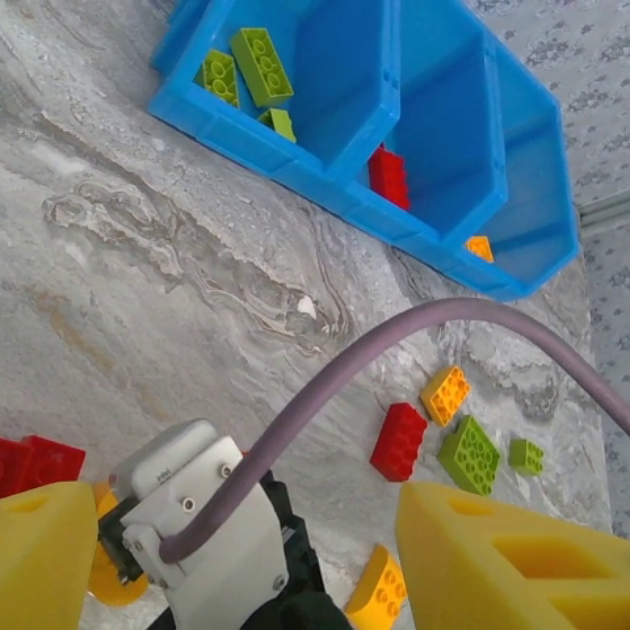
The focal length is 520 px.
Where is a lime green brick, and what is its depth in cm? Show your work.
Position in the image: (268, 84)
Opposite edges: (244, 29), (277, 104)
Span in the image = √((277 - 244)² + (104 - 29)²) = 82 px
Physical span ≈ 7.0 cm
Distance from the camera = focal length · physical span / span in the image = 520 · 7.0 / 82 = 44.4 cm
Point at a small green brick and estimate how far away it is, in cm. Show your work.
Position in the image: (470, 458)
Opposite edges: (451, 433), (492, 486)
Span in the image = √((492 - 451)² + (486 - 433)²) = 67 px
Physical span ≈ 7.0 cm
Distance from the camera = focal length · physical span / span in the image = 520 · 7.0 / 67 = 54.3 cm
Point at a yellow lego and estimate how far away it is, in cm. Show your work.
Position in the image: (373, 607)
Opposite edges: (358, 581), (401, 603)
Span in the image = √((401 - 358)² + (603 - 581)²) = 48 px
Physical span ≈ 3.8 cm
Distance from the camera = focal length · physical span / span in the image = 520 · 3.8 / 48 = 41.2 cm
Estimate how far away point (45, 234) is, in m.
0.323
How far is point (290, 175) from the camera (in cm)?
41.0
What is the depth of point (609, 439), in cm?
79.7
